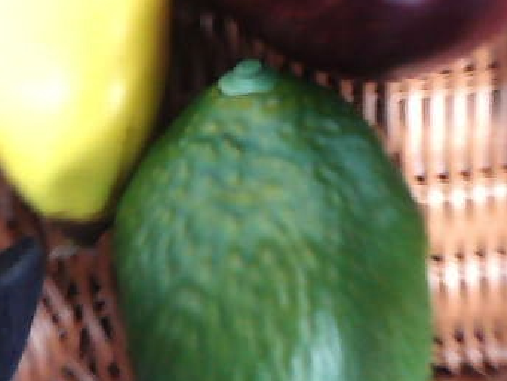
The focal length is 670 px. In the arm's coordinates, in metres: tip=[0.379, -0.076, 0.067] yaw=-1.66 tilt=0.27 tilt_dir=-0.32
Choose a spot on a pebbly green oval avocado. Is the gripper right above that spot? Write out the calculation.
Pebbly green oval avocado: pixel (272, 260)
Spot straight below the gripper: (299, 252)
Error right in the picture ≈ -0.006 m
Error up in the picture ≈ 0.006 m
Picture right, in the arm's axes = (cos(yaw), sin(yaw)) = (cos(-1.66), sin(-1.66)) = (-0.089, -0.996)
Picture up, in the arm's axes = (-sin(yaw), cos(yaw)) = (0.996, -0.089)
Move = error right × picture right + error up × picture up = -0.006 × (-0.089, -0.996) + 0.006 × (0.996, -0.089) = (0.007, 0.005) m
Target = tip + move = (0.379, -0.076) + (0.007, 0.005) = (0.386, -0.071) m
Distance to move = √(0.007² + 0.005²) = 0.009 m
Lined up (within 0.02 m)? 0.009 < 0.02, so yes
